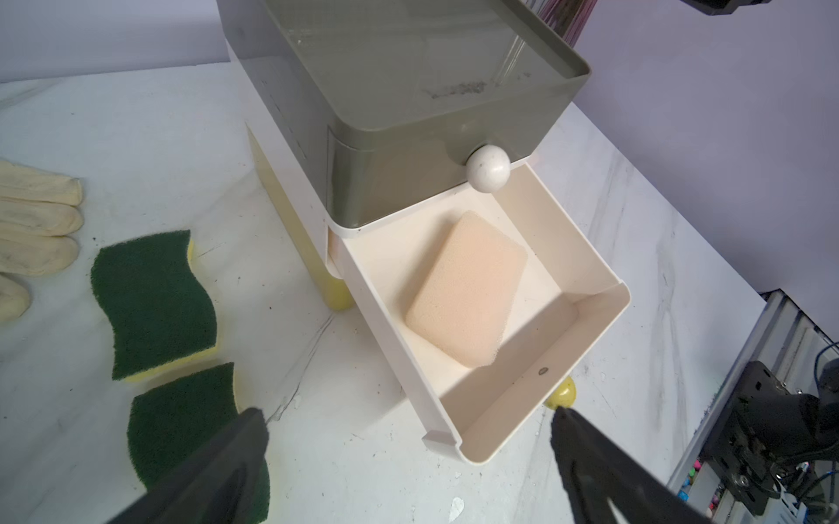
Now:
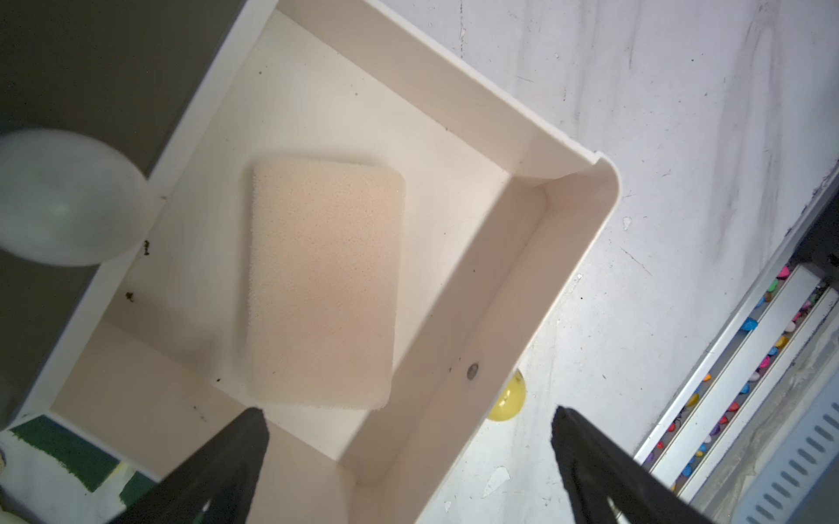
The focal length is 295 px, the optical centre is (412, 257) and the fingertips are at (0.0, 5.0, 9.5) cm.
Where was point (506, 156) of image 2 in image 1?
[564, 277]
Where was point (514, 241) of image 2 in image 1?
[560, 325]
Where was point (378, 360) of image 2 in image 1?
[492, 335]
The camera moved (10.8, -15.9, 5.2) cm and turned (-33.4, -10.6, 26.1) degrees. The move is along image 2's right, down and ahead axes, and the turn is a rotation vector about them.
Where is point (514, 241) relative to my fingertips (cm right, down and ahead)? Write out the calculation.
In image 1: (560, 325)
Lens distortion: small
Without the rotation = (560, 325) rotated by (33.4, 10.6, -26.1) degrees = (634, 40)
Parallax in y = 40 - 241 = -201 px
Pixels from centre = 40 - 257 = -217 px
Depth = (focal length * move down - pixels from centre * move ahead) / parallax = (295 * (-15.9) - (-217) * 5.2) / (-201) = (-4690.5 - (-1128.4)) / (-201) = -3562.1 / (-201) = 17.7 cm
Right of the camera = (x - centre x) * depth / focal length = (514 - 412) * 17.7 / 295 = 6.1 cm
Down from the camera = (y - centre y) * depth / focal length = (241 - 257) * 17.7 / 295 = -1.0 cm
From the fingertips = (right, down, depth) - fingertips = (6.1, -1.0, 17.7) - (0.0, 5.0, 9.5) = (6.1, -6.0, 8.2) cm
Is that point where the fingertips would close? no
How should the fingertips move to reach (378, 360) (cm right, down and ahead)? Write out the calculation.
In image 1: (492, 335)
Lens distortion: small
Without the rotation = (492, 335) rotated by (33.4, 10.6, -26.1) degrees = (549, 98)
Parallax in y = 98 - 360 = -262 px
Pixels from centre = 98 - 257 = -159 px
Depth = (focal length * move down - pixels from centre * move ahead) / parallax = (295 * (-15.9) - (-159) * 5.2) / (-262) = (-4690.5 - (-826.8)) / (-262) = -3863.7 / (-262) = 14.7 cm
Right of the camera ≈ -1.7 cm
Down from the camera ≈ 4.8 cm
From the fingertips = (right, down, depth) - fingertips = (-1.7, 4.8, 14.7) - (0.0, 5.0, 9.5) = (-1.7, -0.2, 5.2) cm
Is that point where the fingertips would close? no
